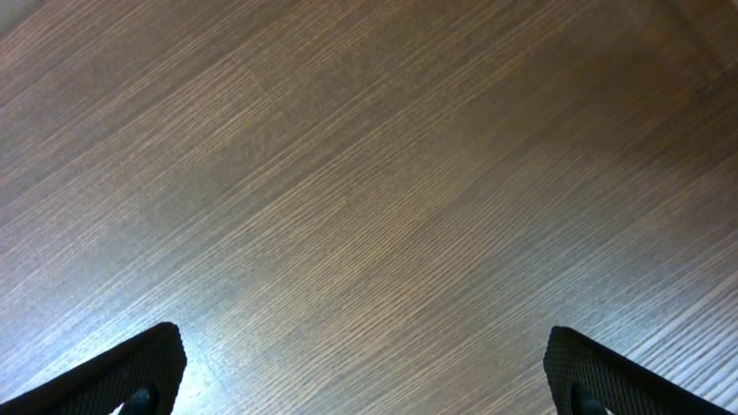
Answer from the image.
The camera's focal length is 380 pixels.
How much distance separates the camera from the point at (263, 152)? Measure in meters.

0.294

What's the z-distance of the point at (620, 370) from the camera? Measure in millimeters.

69

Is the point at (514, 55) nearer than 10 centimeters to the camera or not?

Nope.

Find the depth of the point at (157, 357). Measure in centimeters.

8.3

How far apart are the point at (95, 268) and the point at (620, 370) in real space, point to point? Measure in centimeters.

35.1

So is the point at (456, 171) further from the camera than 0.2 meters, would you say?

Yep.

